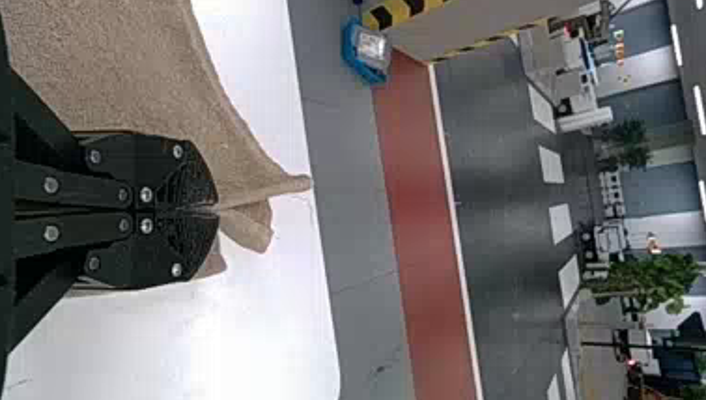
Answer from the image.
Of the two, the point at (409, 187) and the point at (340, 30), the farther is the point at (409, 187).
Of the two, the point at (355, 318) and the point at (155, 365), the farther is the point at (355, 318).
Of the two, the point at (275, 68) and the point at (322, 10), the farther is the point at (322, 10).
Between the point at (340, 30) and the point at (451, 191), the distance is 5 ft.
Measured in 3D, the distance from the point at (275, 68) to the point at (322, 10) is 6 ft.
